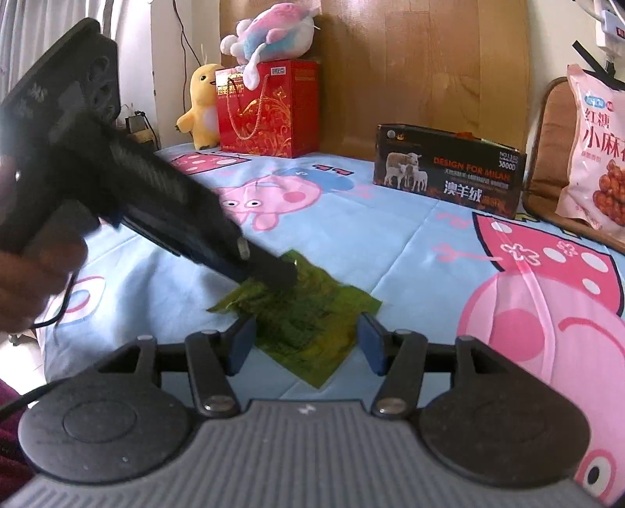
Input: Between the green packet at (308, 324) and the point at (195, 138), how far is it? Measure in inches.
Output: Approx. 25.3in
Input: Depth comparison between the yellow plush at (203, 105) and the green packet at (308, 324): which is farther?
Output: The yellow plush
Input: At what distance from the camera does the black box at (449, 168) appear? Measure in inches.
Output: Approx. 12.5in
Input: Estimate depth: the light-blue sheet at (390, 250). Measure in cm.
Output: Approx. 23.3cm
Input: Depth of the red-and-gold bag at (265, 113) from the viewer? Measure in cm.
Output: Approx. 51.9cm
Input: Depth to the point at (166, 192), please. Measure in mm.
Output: Approx. 85mm
